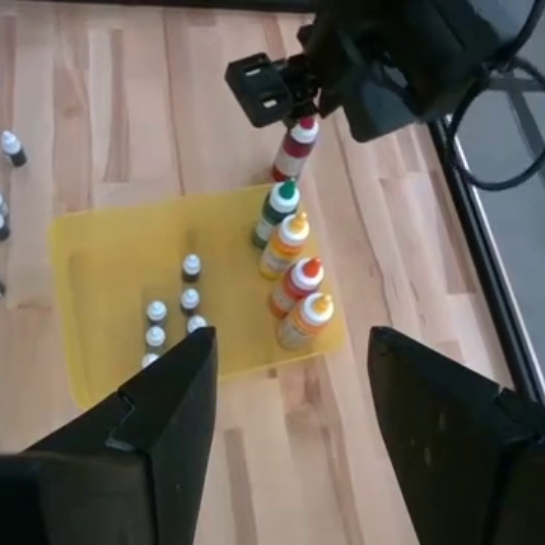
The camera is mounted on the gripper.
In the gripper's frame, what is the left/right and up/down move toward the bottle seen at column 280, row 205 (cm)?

1.4 cm right, 5.5 cm down

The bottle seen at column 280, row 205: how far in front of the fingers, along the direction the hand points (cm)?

~38.0 cm

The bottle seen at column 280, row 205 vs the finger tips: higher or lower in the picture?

higher

